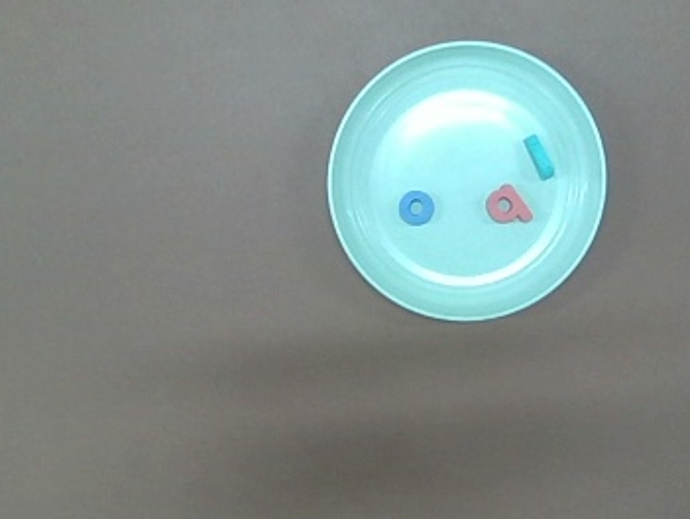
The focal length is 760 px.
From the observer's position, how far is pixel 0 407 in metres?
0.611

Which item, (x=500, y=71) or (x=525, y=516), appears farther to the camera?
(x=525, y=516)

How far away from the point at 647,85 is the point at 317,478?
15.31 inches

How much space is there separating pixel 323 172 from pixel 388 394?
177 mm

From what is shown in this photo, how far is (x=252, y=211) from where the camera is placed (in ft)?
1.894

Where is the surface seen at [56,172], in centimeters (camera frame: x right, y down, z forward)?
(-21.5, -6.5, 58.5)

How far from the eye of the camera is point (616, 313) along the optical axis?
0.567m

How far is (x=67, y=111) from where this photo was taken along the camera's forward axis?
578 millimetres

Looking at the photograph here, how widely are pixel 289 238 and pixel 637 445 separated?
12.35 inches

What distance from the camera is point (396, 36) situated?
55.5 cm

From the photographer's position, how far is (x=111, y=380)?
0.602 meters

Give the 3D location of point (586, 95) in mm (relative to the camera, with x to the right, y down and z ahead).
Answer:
(176, -119, 550)

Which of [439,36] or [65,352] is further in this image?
[65,352]

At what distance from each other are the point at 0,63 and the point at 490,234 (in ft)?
1.251

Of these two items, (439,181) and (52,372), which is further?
(52,372)

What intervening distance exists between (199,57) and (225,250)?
142 mm

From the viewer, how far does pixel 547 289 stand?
545 mm

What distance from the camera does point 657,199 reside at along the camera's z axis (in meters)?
0.555

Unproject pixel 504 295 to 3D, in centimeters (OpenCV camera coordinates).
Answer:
(11.7, 2.7, 55.4)

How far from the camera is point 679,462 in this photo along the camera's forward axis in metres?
0.576

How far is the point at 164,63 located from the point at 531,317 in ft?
1.085
